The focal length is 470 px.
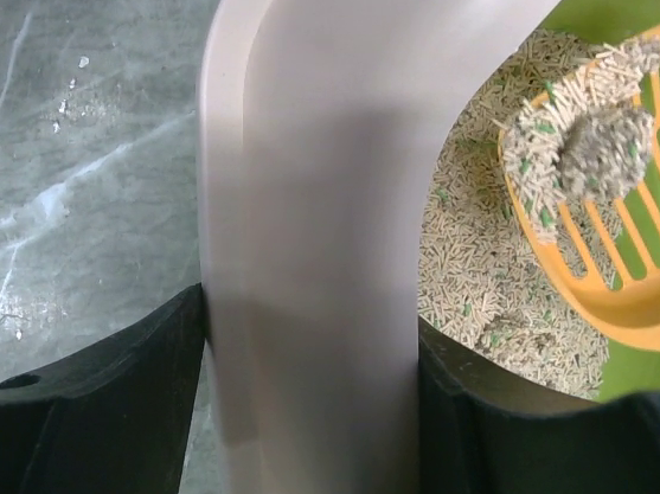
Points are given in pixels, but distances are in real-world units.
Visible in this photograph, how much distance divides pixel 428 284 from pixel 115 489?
190mm

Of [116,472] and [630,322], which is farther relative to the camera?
[630,322]

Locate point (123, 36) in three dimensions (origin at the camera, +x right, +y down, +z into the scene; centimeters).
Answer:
(-8.7, -8.9, 19.1)

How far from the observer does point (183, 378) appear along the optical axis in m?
0.117

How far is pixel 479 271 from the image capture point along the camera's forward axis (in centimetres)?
25.8

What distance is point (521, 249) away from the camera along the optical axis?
10.68 inches

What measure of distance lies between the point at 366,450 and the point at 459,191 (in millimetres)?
174

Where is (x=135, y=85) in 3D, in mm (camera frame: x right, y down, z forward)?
(-84, -70, 196)

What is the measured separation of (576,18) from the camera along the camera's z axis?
0.249m

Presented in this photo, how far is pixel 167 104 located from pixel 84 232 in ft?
0.220

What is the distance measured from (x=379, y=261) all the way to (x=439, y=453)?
0.036 meters

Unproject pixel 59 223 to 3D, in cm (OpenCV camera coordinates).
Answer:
(-11.6, -1.0, 19.4)

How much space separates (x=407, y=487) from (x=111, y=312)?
15.9cm

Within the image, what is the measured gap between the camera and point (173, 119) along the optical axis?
0.204m

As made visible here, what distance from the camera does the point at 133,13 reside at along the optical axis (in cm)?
19.1

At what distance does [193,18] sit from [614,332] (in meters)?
0.225

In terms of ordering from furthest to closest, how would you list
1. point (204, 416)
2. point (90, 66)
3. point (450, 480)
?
1. point (204, 416)
2. point (90, 66)
3. point (450, 480)

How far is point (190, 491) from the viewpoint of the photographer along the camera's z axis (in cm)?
23.6

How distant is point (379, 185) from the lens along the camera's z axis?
9.0cm

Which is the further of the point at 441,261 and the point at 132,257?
the point at 441,261

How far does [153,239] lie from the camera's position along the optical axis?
8.24 inches

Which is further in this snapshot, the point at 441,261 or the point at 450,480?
the point at 441,261

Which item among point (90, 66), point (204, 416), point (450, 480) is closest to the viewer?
point (450, 480)
